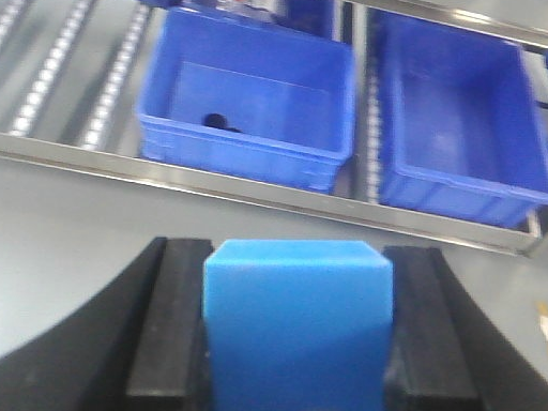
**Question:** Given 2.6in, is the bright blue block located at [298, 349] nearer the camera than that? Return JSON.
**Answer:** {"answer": false}

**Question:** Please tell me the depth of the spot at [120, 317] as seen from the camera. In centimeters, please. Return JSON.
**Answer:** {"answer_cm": 8.6}

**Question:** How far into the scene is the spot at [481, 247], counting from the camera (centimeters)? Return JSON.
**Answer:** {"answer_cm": 127.2}

